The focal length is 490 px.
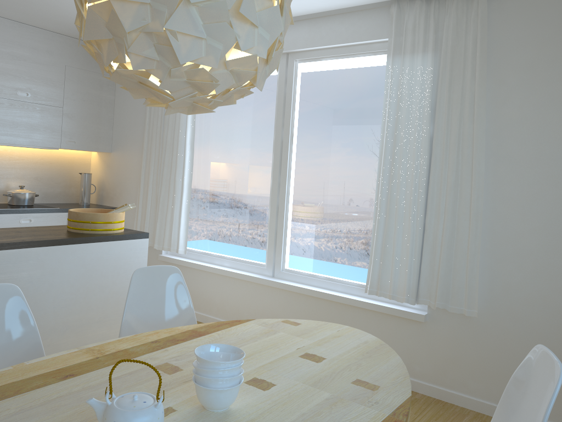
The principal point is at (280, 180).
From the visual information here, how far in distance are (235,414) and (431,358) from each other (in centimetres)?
227

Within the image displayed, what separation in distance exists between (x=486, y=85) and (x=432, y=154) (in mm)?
552

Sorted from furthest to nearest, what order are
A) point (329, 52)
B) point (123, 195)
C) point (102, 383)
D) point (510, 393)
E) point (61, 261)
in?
point (123, 195) → point (329, 52) → point (61, 261) → point (510, 393) → point (102, 383)

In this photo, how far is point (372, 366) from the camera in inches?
71.8

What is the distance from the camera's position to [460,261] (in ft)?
10.2

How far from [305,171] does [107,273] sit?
173 centimetres

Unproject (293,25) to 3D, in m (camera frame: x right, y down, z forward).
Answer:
(0.11, -1.28, 4.04)

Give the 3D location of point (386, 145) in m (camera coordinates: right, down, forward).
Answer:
(0.75, -0.25, 3.44)

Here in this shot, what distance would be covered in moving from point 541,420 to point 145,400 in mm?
1161

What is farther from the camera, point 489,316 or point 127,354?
point 489,316

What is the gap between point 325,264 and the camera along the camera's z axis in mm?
3900

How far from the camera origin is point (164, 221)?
4745 millimetres

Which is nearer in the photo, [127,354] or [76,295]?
[127,354]

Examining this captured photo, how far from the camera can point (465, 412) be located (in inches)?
121

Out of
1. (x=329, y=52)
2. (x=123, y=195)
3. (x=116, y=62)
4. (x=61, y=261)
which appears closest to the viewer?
(x=116, y=62)

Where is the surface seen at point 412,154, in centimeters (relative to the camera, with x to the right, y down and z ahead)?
(90, -17, 331)

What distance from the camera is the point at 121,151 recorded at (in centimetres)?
537

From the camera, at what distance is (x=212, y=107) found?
147 centimetres

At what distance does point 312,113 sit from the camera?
401cm

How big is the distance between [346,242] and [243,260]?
1.06m

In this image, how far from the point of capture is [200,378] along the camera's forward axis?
54.6 inches

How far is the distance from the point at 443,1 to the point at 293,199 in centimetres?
187

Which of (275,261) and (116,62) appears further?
(275,261)
